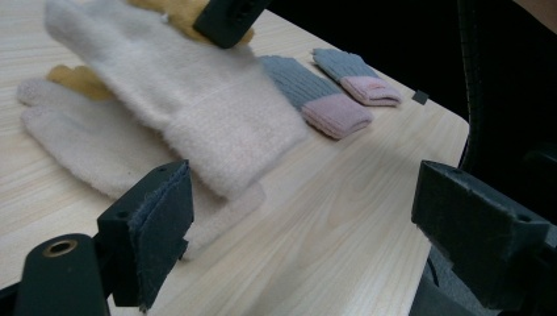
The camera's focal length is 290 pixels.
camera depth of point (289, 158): 0.248 meters
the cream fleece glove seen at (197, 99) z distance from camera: 0.147 meters
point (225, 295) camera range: 0.151 meters
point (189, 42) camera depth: 0.152 meters
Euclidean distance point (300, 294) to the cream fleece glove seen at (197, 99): 0.122 meters
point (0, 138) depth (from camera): 0.181 meters
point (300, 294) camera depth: 0.163 meters
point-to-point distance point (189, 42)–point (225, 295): 0.136 meters
